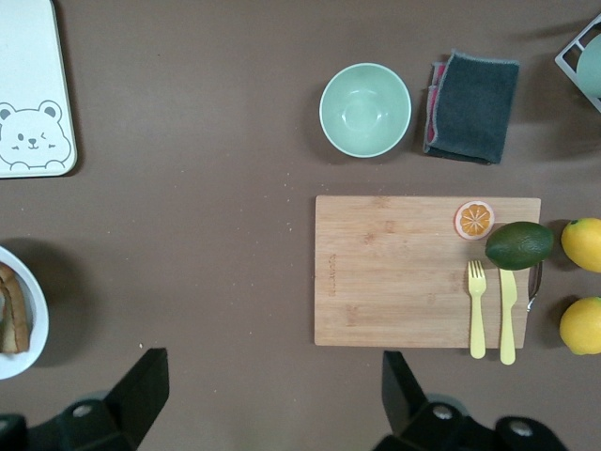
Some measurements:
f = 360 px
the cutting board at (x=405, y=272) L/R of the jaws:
Right
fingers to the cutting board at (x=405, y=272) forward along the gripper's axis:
38.2 centimetres
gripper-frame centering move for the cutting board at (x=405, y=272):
Right by 17.0 centimetres, down by 5.5 centimetres
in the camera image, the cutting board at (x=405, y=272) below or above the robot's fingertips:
Above
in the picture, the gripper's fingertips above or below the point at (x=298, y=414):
Above
